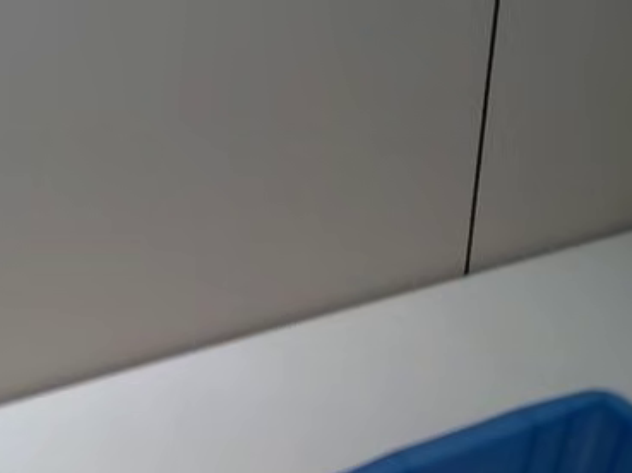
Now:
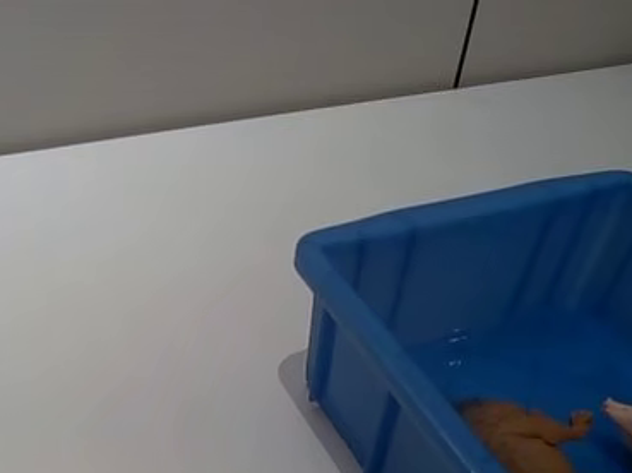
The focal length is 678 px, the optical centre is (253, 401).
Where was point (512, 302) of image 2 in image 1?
out of view
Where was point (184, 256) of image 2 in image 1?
[227, 470]
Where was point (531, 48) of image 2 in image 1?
[535, 232]
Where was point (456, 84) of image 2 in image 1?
[466, 270]
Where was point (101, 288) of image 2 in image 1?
out of view
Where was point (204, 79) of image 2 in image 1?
[242, 299]
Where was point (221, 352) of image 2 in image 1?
out of view
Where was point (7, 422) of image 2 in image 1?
out of view
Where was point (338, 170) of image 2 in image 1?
[361, 372]
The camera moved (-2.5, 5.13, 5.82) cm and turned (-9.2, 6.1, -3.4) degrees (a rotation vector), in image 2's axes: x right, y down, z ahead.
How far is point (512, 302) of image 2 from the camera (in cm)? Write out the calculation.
In image 1: out of view, so can't triangulate
Depth by eye ≈ 32.2 cm
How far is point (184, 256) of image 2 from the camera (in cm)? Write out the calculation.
In image 1: (227, 470)
Lens distortion: small
Corrected for the turn = (227, 470) rotated by (9.2, -6.1, 3.4) degrees = (153, 357)
Disparity in y = 357 - 256 = 101 px
Pixels from centre = 357 - 401 = -44 px
Depth = (focal length · move down - pixels from centre · move ahead) / disparity = (678 · 5.13 - (-44) · 5.82) / 101 = (3478.14 - (-256.08)) / 101 = 3734.22 / 101 = 37.0 cm
